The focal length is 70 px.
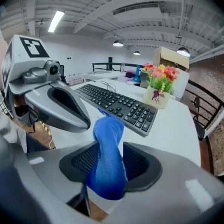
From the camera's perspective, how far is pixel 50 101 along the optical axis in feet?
0.232

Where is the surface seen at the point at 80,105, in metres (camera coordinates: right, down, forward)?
(-0.058, -0.012, 0.113)

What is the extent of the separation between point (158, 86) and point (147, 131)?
201mm

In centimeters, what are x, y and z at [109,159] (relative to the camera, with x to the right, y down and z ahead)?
(-0.5, 8.2, 9.9)

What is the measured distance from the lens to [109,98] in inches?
10.65

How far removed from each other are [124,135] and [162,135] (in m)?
0.114

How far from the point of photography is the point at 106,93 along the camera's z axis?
0.989ft

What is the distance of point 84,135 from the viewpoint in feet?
0.545

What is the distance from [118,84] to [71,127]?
50.0 cm

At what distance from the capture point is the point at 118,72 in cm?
129.6

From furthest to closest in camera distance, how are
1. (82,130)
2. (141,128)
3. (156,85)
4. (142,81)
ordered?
(142,81)
(156,85)
(141,128)
(82,130)

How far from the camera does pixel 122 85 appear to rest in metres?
0.487

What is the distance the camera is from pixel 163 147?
0.439 ft

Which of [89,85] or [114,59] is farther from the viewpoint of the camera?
[114,59]

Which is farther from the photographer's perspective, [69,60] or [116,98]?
[69,60]

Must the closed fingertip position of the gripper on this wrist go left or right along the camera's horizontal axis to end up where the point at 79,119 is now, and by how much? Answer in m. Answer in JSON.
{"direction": "left", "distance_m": 0.039}

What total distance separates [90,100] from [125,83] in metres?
0.396

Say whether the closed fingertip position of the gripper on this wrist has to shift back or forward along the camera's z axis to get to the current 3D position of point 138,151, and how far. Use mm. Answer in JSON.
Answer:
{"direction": "back", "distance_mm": 37}

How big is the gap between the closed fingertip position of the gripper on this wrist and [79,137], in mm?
95

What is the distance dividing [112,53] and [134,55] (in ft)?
6.230

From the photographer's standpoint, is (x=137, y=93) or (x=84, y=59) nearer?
(x=137, y=93)

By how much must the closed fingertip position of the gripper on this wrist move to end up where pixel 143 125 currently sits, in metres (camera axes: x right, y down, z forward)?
(0.093, -0.012, 0.060)

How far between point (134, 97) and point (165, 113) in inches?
6.64

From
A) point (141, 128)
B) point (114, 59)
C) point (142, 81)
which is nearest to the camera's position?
point (141, 128)

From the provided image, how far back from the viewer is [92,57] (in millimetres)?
3054

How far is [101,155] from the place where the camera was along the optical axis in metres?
0.104

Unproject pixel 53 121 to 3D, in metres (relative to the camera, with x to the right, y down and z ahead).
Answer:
(-0.078, 0.012, 0.069)
